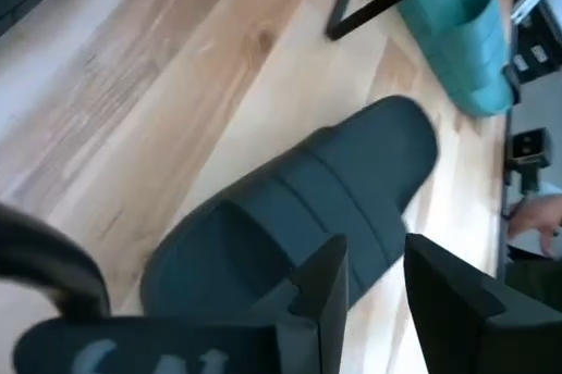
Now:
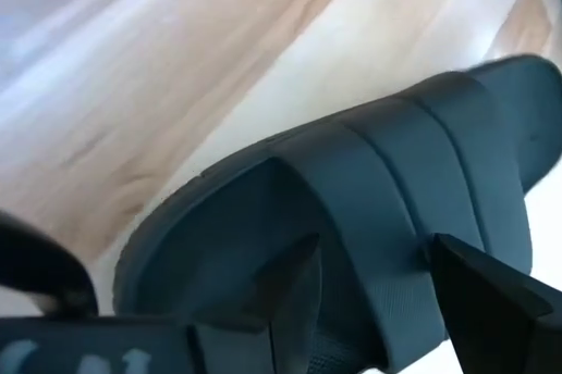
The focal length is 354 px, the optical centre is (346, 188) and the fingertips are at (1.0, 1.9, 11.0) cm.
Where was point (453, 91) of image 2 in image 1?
[328, 140]
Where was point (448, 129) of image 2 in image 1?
[330, 167]
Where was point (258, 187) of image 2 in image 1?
[219, 222]
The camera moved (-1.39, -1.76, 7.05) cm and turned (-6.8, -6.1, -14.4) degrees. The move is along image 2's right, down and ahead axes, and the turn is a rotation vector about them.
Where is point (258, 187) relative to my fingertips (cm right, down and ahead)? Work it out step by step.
Match in image 1: (219, 222)
Lens distortion: small
With the camera's turn undone = (219, 222) rotated by (6.8, 6.1, 14.4) degrees = (261, 153)
Disparity in y = 153 - 187 = -34 px
Pixels from centre = 153 - 188 = -35 px
Depth = (focal length * move down - pixels from centre * move ahead) / disparity = (354 * (-1.76) - (-35) * 7.05) / (-34) = (-623.04 - (-246.75)) / (-34) = -376.29 / (-34) = 11.1 cm
Right of the camera = (x - centre x) * depth / focal length = (258 - 346) * 11.1 / 354 = -2.8 cm
Down from the camera = (y - centre y) * depth / focal length = (187 - 188) * 11.1 / 354 = 0.0 cm
Offset = (right, down, depth) - fingertips = (-2.8, 0.0, 11.1) - (1.0, 1.9, 11.0) = (-3.8, -1.9, 0.1) cm
Between the fingers? maybe
